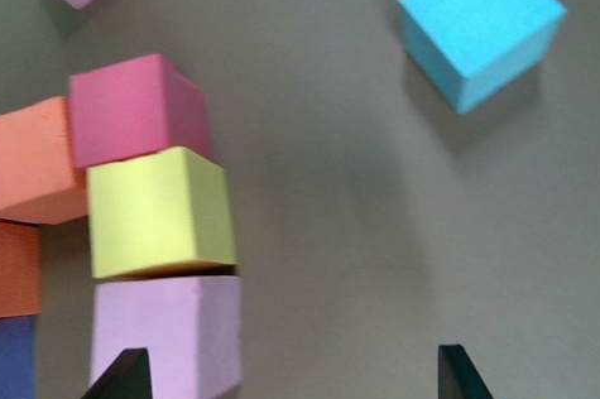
**Question:** After an up-down flip of the picture, where would the pink block at (186, 318) sit relative to the light blue block at (480, 17): right or left?
**Answer:** Left.

**Question:** Taking the top-left corner as the origin, which would have the minimum y pixel coordinate, the light blue block at (480, 17) or the pink block at (186, 318)?
**Answer:** The light blue block.

**Question:** For the quickest grab of the yellow block at (161, 219), should the gripper parked at the left or right edge of the picture be used?
**Answer:** Left.

**Question:** Does the light blue block at (480, 17) sit sideways between the pink block at (186, 318) and the image's right edge?
**Answer:** Yes.

